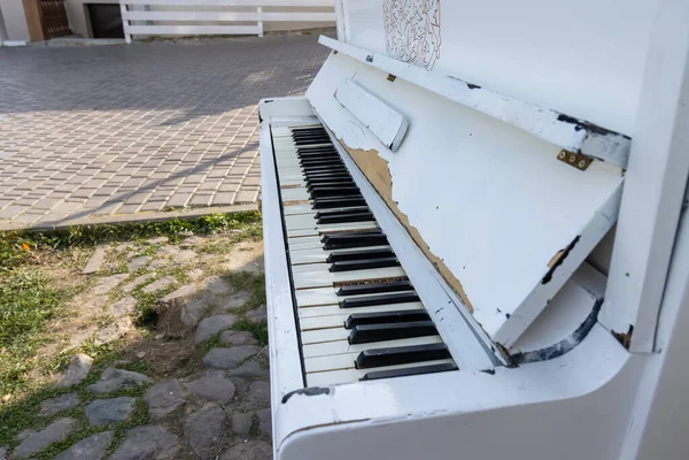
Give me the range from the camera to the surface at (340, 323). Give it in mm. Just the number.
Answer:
1006
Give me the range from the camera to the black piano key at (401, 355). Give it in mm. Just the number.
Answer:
913
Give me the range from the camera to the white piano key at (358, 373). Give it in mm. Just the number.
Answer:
909
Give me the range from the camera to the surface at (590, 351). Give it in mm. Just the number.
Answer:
789
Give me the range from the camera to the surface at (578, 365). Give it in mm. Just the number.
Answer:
790
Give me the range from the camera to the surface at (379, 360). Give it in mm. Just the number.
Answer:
917
